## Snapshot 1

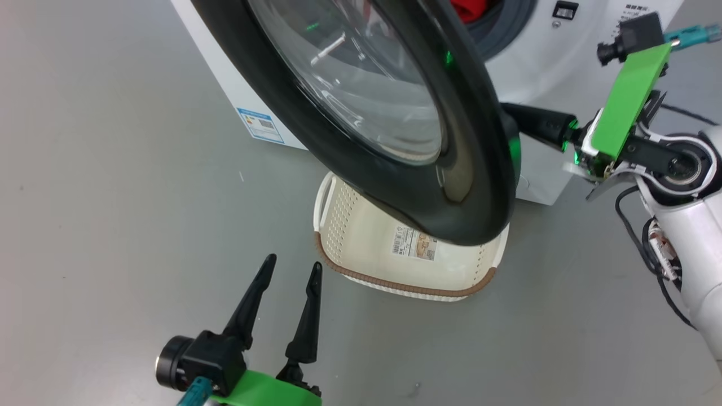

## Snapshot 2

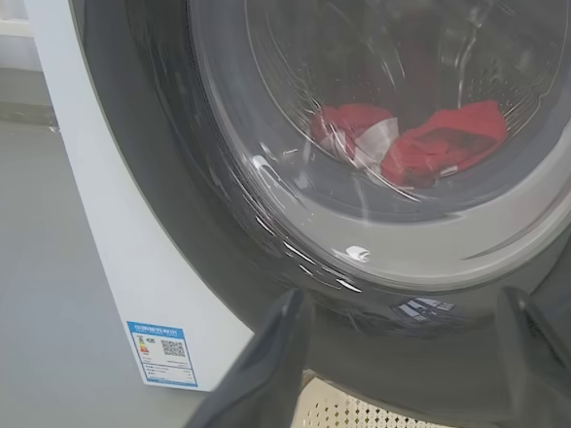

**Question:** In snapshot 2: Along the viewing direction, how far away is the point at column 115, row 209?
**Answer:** ~52.1 cm

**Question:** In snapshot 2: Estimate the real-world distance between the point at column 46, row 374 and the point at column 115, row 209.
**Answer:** ~35.7 cm

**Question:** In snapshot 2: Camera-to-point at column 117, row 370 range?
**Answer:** ~73.0 cm

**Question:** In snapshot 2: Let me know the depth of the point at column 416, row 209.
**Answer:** ~44.6 cm

